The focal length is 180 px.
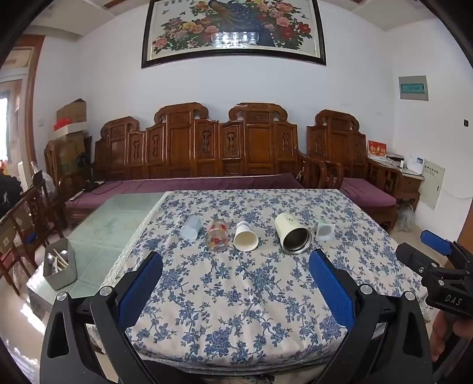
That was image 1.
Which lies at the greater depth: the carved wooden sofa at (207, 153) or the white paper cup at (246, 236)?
That's the carved wooden sofa.
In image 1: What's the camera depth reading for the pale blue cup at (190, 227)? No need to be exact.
562 mm from the camera.
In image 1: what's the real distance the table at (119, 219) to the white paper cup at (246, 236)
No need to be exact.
~592 mm
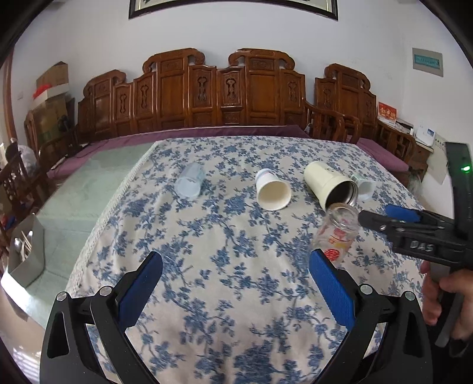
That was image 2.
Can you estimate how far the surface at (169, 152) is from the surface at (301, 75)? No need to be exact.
Just about 1258 mm.
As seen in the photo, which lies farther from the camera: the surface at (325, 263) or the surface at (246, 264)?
The surface at (246, 264), I'd say.
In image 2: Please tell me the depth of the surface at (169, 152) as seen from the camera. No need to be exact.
The surface at (169, 152) sits about 613 mm away.
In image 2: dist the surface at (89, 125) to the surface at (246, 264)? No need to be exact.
The distance is about 1886 mm.
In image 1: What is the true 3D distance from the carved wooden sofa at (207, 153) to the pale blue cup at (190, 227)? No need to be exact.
Approximately 1127 mm.
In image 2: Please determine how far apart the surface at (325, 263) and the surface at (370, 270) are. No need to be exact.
roughly 262 mm
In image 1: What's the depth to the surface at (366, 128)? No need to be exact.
About 1474 mm.
